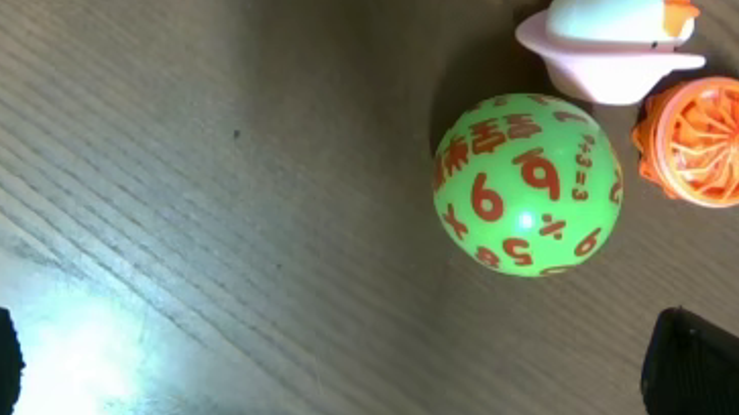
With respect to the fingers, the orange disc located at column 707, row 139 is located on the right.
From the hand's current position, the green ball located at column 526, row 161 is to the right.
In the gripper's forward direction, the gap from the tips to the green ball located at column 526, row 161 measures four inches.
